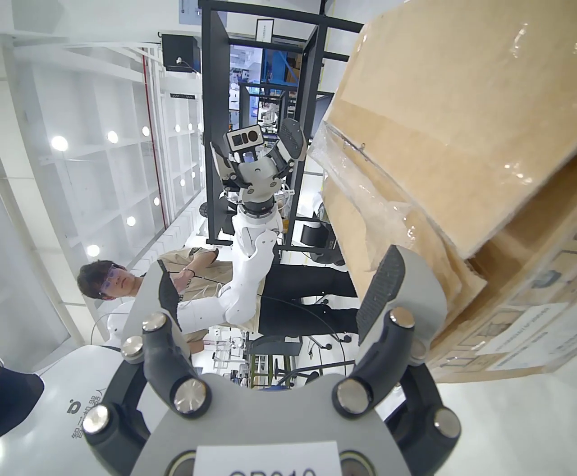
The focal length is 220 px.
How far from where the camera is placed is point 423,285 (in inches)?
3.15

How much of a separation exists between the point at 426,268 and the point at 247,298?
1.737 feet

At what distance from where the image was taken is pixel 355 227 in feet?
0.79

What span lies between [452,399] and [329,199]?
31.9cm

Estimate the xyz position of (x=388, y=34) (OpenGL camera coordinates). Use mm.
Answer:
(99, 191, -182)

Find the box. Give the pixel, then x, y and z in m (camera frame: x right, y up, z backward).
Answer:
(451, 135), at (0.088, 0.055, -0.106)

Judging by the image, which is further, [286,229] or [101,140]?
[101,140]

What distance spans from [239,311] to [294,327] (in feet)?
1.48

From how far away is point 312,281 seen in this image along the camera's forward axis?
1.03m

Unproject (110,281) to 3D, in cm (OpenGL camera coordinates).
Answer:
(-80.4, -19.3, -100.2)

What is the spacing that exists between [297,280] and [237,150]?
740 millimetres

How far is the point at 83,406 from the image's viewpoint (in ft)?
0.99

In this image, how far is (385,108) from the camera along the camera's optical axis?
174 mm

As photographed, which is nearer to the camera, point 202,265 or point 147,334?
point 147,334

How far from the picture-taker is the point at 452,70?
0.359 ft

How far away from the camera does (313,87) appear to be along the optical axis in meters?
0.64

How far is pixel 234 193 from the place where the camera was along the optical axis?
0.36 meters

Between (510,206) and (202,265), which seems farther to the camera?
(202,265)
